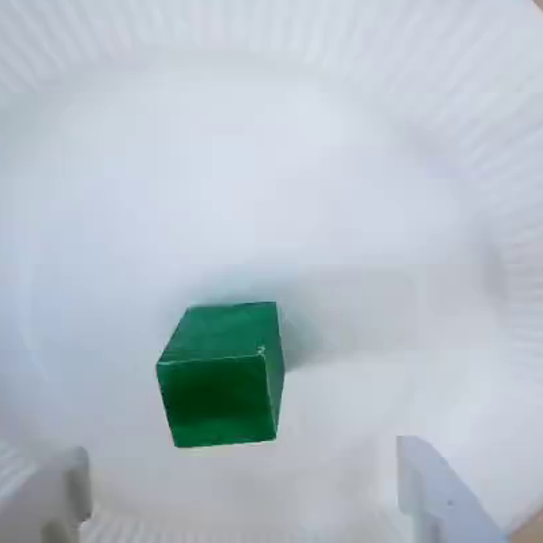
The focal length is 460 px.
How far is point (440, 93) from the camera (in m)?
0.097
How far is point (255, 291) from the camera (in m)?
0.117
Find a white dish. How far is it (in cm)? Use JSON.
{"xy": [534, 168], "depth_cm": 10.2}
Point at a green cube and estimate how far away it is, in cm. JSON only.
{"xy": [221, 374], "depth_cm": 9.4}
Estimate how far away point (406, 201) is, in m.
0.108
